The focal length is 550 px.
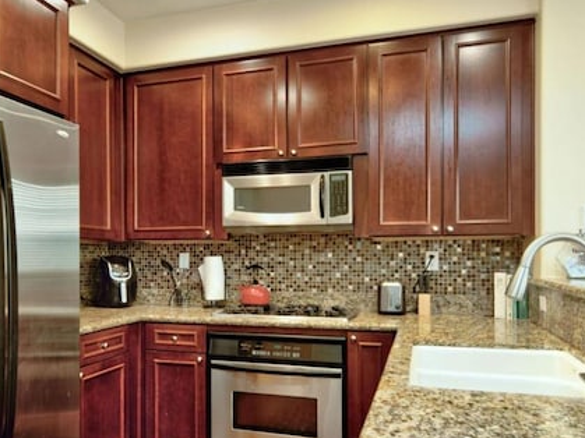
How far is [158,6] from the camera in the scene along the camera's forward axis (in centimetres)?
310

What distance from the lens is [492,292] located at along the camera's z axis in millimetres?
3098

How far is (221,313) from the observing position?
119 inches

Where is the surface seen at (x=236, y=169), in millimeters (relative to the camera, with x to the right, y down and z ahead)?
(-328, -286, 3156)

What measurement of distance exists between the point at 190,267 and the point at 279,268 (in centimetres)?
60

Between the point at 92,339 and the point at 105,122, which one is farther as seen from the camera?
the point at 105,122

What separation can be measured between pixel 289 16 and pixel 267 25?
13cm

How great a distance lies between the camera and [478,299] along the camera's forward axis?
3.12m

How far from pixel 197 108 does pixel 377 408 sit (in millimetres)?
2424

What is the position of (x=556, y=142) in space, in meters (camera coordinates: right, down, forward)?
(1.21, -0.35, 2.68)

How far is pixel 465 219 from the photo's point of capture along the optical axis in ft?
9.47

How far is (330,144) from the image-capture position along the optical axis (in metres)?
3.03

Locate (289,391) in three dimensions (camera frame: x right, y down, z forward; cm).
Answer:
(-2, 86, 272)

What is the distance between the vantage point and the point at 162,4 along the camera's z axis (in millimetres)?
3081

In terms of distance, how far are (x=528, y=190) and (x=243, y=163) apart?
58.1 inches

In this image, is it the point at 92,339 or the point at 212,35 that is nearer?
the point at 92,339

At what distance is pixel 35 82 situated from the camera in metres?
2.04

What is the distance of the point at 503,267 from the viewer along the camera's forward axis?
3.11m

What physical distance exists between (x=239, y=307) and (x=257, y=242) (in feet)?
1.42

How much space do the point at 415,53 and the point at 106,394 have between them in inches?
92.5
